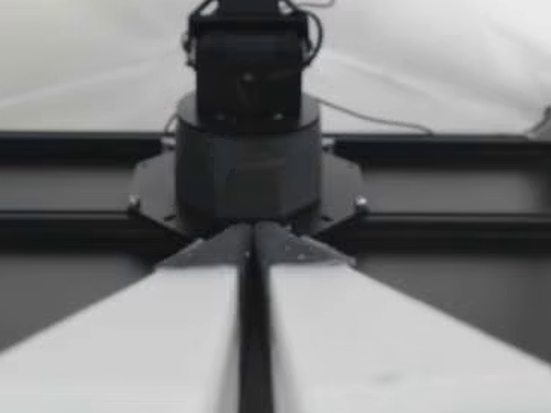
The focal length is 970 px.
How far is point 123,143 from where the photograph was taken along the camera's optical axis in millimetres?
943

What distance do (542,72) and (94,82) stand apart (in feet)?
1.487

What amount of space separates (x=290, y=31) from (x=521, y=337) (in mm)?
269

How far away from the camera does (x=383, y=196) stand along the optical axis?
86.4 centimetres

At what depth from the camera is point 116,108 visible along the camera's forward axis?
102.0cm

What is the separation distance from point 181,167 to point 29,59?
29.5 cm

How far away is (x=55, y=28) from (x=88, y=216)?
267 mm

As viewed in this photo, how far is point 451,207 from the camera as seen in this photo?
0.846m

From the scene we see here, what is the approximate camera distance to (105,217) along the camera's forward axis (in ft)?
2.611

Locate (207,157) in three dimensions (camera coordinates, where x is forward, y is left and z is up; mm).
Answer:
(744, 52, 38)

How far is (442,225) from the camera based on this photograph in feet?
2.611

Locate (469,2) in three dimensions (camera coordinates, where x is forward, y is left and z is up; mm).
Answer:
(937, -188, 198)

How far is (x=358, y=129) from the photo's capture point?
3.250ft

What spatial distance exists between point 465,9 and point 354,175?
0.219 metres

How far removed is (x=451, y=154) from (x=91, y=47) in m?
0.378

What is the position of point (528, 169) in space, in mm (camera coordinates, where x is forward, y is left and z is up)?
(916, -239, 35)

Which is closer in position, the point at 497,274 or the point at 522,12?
the point at 497,274

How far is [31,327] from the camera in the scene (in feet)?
2.239

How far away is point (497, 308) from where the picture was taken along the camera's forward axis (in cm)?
70.5

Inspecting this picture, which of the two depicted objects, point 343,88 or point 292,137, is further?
point 343,88

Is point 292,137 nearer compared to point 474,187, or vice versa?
point 292,137
